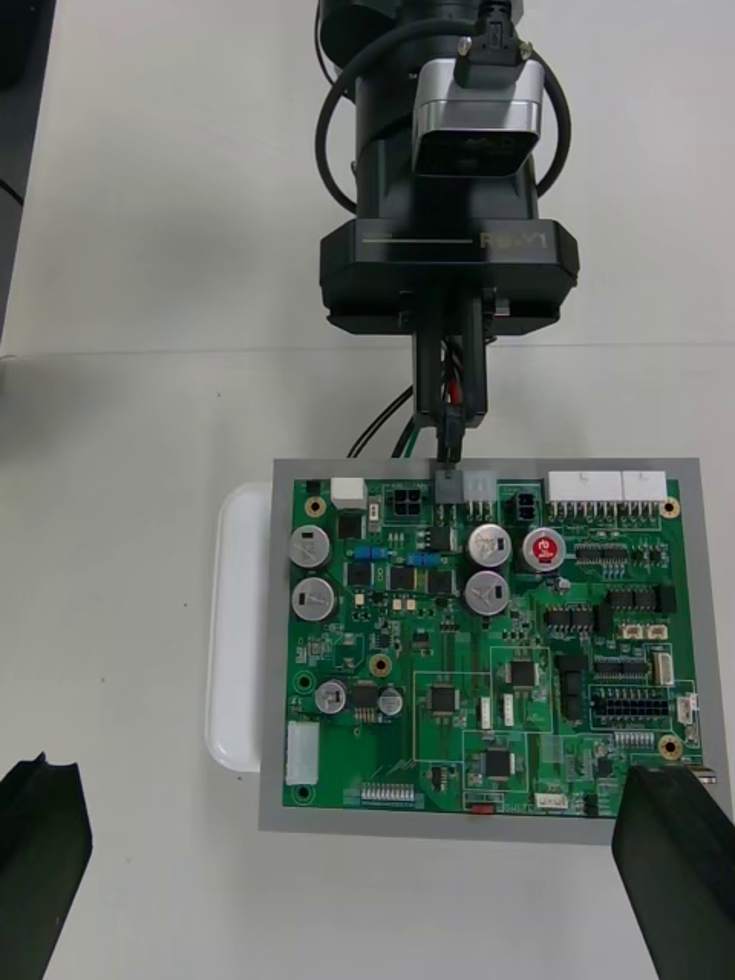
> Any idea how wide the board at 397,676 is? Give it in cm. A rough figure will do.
17 cm
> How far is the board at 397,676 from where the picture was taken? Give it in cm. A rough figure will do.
26 cm
